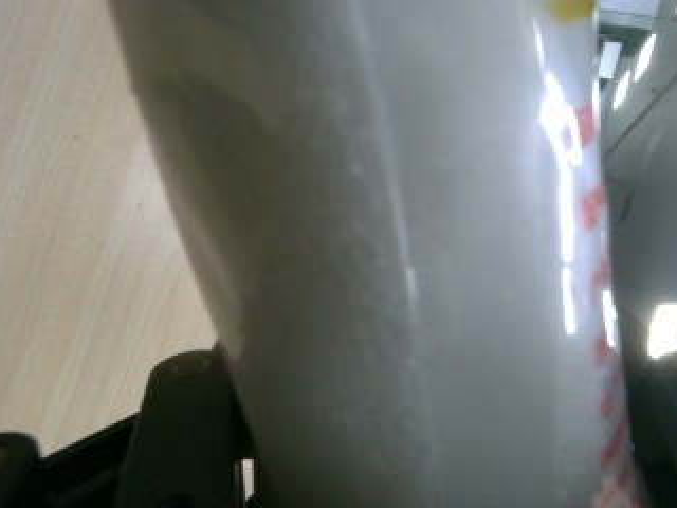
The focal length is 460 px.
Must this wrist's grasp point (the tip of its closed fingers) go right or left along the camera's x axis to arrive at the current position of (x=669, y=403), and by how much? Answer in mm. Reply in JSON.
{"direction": "right", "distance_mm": 32}

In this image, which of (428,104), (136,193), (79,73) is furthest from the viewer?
(136,193)

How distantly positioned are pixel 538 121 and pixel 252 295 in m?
0.042

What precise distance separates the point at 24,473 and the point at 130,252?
19.9 cm

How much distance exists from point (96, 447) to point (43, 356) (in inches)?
6.73

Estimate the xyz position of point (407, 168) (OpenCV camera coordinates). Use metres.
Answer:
(0.008, -0.010, 0.052)

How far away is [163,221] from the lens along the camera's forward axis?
0.872 ft

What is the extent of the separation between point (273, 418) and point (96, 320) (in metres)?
0.208

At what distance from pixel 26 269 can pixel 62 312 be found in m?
0.031

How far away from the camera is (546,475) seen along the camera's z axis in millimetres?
62

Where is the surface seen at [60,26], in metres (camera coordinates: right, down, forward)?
(-0.103, -0.084, 0.177)

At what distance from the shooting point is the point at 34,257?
0.197 meters

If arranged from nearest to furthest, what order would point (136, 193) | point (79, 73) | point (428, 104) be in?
point (428, 104)
point (79, 73)
point (136, 193)

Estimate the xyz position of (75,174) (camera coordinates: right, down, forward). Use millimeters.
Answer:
(-111, -34, 203)

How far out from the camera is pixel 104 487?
72mm

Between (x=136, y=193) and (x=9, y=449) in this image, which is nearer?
(x=9, y=449)

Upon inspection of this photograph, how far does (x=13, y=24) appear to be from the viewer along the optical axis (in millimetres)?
163

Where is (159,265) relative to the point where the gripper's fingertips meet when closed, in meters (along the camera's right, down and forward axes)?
(-0.120, 0.000, 0.164)

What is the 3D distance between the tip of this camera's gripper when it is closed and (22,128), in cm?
15.6

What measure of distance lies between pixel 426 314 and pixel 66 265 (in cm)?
20.5

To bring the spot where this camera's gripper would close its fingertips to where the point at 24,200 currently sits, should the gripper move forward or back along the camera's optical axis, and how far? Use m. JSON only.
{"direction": "forward", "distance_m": 0.074}

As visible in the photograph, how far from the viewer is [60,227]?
0.670ft

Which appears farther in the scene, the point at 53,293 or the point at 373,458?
the point at 53,293

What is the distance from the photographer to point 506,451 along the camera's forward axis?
2.40 inches

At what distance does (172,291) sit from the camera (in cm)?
29.5

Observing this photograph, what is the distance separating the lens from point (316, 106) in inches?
2.00

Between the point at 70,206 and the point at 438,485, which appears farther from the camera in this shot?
the point at 70,206
